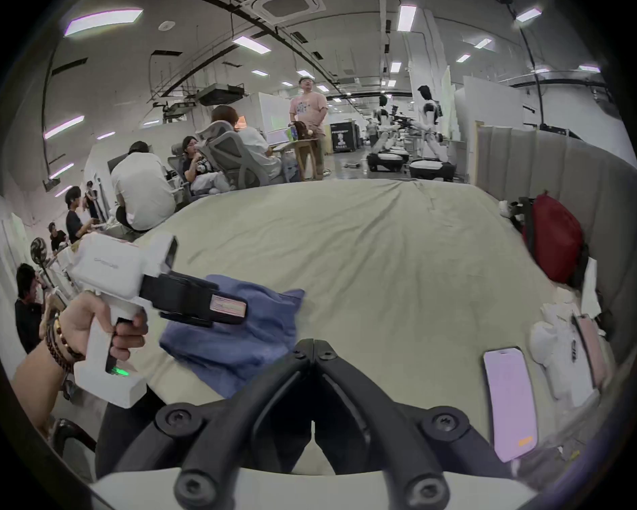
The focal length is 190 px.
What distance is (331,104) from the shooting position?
222.40 inches

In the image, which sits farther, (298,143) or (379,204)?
(298,143)

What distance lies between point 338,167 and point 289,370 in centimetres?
474.1

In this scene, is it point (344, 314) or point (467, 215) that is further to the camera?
point (467, 215)

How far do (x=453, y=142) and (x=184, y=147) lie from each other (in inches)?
157.81

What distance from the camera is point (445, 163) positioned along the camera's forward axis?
7.362 feet

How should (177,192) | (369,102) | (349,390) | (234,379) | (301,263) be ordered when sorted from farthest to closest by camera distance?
1. (369,102)
2. (177,192)
3. (301,263)
4. (234,379)
5. (349,390)

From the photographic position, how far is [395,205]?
636mm

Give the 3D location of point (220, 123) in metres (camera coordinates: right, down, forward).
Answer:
(-0.638, -0.863, 0.959)

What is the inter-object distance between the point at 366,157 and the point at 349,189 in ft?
10.301

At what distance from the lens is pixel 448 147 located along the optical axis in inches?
98.12

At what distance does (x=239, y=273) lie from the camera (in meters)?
0.412

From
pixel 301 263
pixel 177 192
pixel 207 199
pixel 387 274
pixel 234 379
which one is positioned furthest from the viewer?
pixel 177 192

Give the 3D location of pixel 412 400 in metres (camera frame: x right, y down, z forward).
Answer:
(0.108, 0.166, 0.161)

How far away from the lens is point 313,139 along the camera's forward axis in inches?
81.02

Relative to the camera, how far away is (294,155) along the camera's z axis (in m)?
1.787

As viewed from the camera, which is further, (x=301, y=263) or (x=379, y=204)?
(x=379, y=204)

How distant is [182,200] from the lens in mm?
1857

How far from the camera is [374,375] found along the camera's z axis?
19.8 cm

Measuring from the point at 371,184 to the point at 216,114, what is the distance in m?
1.138

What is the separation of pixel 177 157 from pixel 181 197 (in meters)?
0.494

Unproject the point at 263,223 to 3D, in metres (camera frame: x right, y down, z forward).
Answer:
(-0.189, -0.109, 0.641)

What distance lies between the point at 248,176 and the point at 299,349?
1540 millimetres
